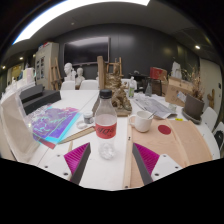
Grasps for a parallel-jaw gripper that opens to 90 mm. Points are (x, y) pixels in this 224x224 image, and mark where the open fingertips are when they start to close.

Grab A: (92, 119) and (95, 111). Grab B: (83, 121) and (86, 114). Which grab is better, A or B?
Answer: B

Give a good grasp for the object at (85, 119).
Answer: [[81, 118], [95, 116]]

